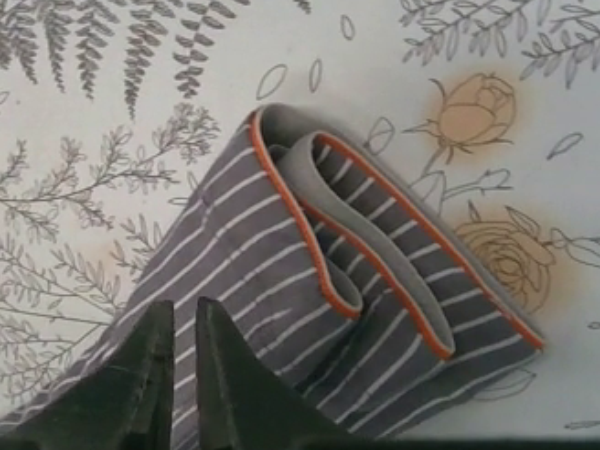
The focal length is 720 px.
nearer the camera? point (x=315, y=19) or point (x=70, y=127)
Looking at point (x=315, y=19) and point (x=70, y=127), the camera sits closer to point (x=315, y=19).
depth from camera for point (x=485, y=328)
The estimated depth of point (x=485, y=328) from the camera is 18.5 centimeters.
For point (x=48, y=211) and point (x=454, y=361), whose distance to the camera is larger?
Ranking point (x=48, y=211) and point (x=454, y=361) by depth, the farther comes out as point (x=48, y=211).
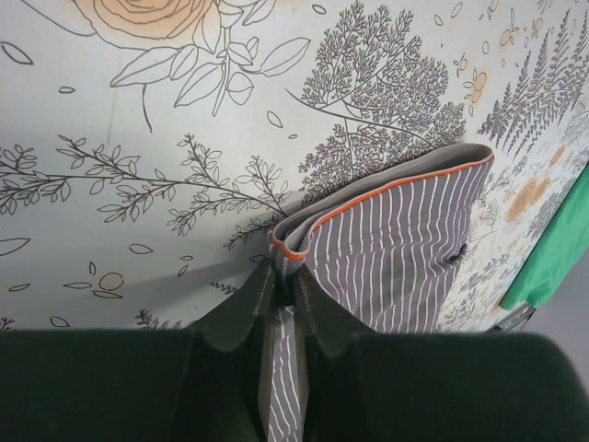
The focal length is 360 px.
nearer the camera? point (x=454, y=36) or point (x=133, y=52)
Looking at point (x=454, y=36) and point (x=133, y=52), the camera sits closer to point (x=133, y=52).
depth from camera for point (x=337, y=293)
The estimated depth of point (x=337, y=293) from the camera is 19.1 centimeters.
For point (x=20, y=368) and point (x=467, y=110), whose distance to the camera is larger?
Ranking point (x=20, y=368) and point (x=467, y=110) by depth, the farther comes out as point (x=467, y=110).
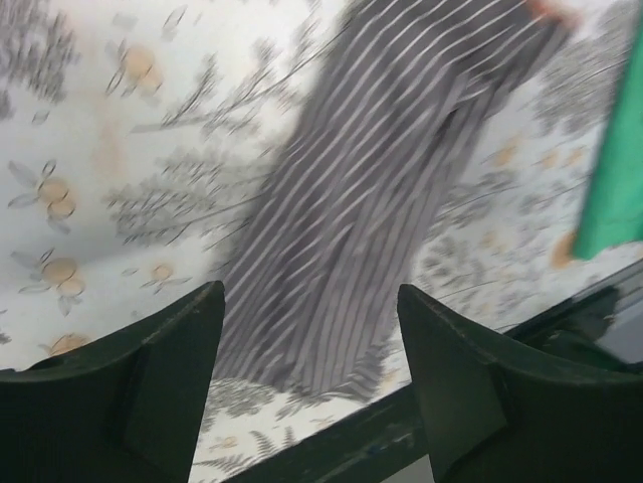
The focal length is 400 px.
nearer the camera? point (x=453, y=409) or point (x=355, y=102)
Looking at point (x=453, y=409) and point (x=355, y=102), the camera sits closer to point (x=453, y=409).
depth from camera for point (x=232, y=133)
The estimated depth of point (x=232, y=133) from the camera is 17.8 centimeters.
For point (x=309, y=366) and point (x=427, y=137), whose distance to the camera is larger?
Ranking point (x=309, y=366) and point (x=427, y=137) by depth, the farther comes out as point (x=309, y=366).
